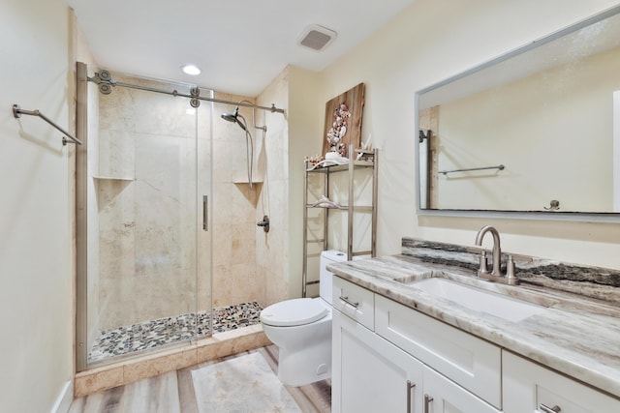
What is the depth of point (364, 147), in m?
1.846
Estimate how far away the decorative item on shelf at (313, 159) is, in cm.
213.9
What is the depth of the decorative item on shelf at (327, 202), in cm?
201.6
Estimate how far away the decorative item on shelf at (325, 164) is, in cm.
189.6
